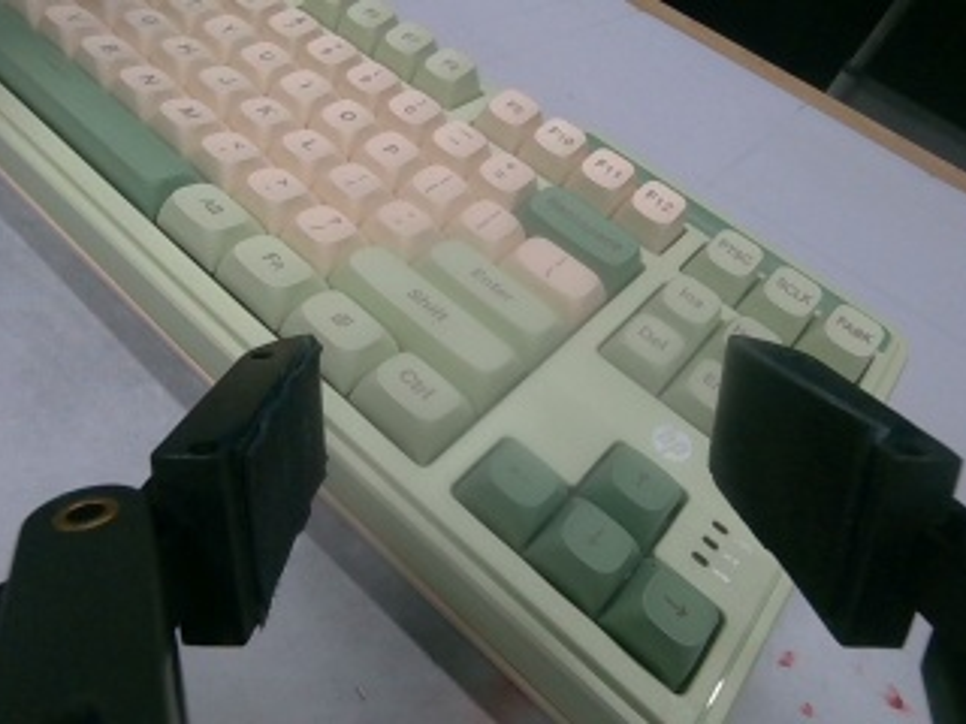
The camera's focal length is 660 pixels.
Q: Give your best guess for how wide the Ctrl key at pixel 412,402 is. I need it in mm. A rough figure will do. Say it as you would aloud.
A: twenty-three millimetres
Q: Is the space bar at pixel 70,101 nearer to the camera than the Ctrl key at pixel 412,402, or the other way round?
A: the Ctrl key
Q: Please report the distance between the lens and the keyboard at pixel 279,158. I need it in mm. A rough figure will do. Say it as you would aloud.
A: one hundred eighty-two millimetres
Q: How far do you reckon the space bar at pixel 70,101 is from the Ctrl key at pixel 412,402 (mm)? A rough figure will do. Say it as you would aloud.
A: one hundred twenty-seven millimetres
